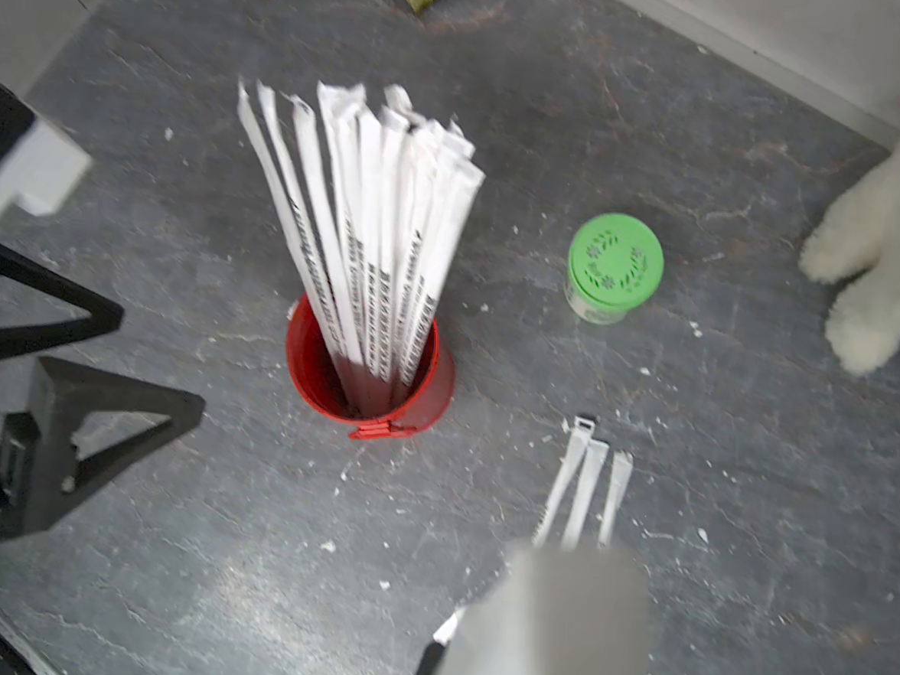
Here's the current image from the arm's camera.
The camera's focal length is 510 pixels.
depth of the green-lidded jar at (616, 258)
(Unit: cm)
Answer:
37.5 centimeters or so.
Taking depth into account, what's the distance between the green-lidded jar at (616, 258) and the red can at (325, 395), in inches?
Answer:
Estimated: 8.9 inches.
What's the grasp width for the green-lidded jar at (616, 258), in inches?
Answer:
2.7 inches
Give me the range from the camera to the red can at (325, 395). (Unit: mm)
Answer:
About 357 millimeters.
